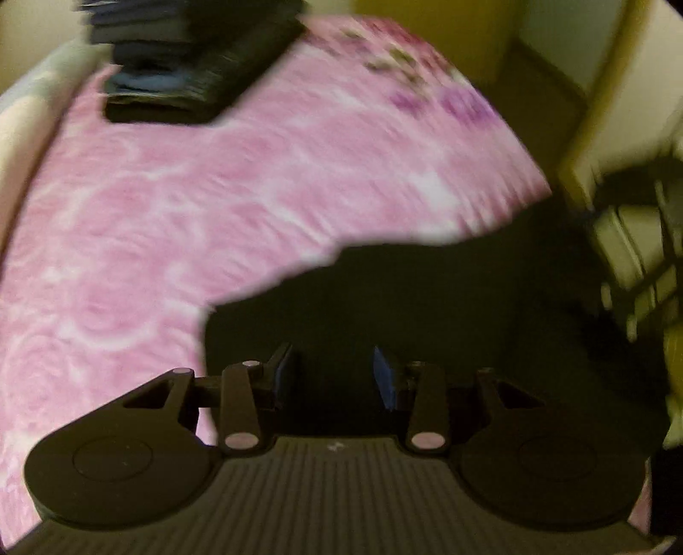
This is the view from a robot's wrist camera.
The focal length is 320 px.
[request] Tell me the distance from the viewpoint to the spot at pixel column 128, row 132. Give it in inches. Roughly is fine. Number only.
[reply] 14
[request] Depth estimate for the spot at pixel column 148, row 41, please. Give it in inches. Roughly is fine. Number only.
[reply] 10
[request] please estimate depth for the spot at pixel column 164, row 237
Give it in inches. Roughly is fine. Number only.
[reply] 11
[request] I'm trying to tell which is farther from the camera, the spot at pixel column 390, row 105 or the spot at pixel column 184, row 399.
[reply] spot at pixel column 390, row 105
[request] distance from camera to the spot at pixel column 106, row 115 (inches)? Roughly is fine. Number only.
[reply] 14
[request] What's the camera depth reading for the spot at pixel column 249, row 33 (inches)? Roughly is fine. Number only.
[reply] 13
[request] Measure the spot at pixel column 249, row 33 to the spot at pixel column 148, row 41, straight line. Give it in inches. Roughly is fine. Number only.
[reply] 6
